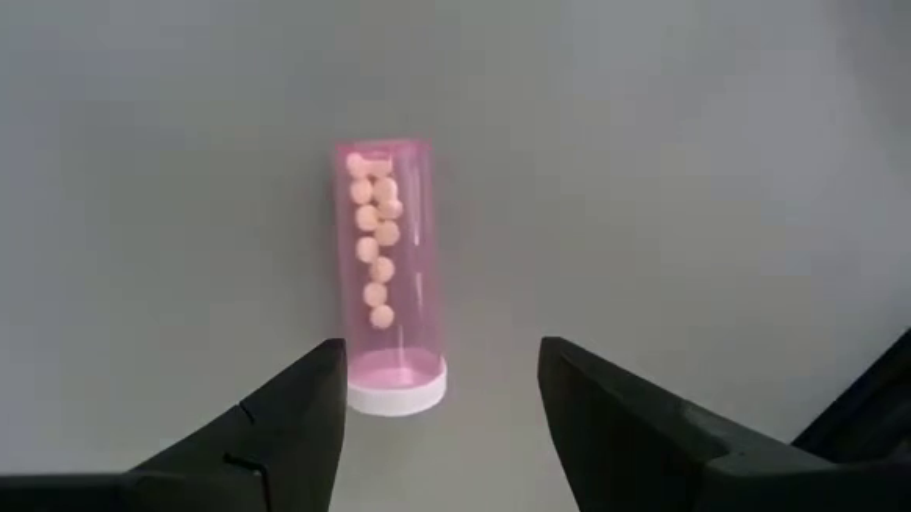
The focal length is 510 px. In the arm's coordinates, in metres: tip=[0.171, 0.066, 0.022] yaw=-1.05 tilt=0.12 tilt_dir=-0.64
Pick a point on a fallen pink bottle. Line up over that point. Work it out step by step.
Fallen pink bottle: at (382, 273)
Spot straight below the gripper: (441, 328)
Error right in the image ~ -0.015 m
Error up in the image ~ 0.016 m
Image right, in the arm's axes = (cos(yaw), sin(yaw)) = (cos(-1.05), sin(-1.05)) = (0.498, -0.867)
Image up, in the arm's axes = (-sin(yaw), cos(yaw)) = (0.867, 0.498)
Move = error right * image right + error up * image up = -0.015 * (0.498, -0.867) + 0.016 * (0.867, 0.498) = (0.006, 0.021) m
New position = tip + move = (0.171, 0.066) + (0.006, 0.021) = (0.177, 0.087) m
Length of the move = sqrt(0.006**2 + 0.021**2) = 0.022 m
Already lined up (within 0.02 m)? 0.022 >= 0.02, so no
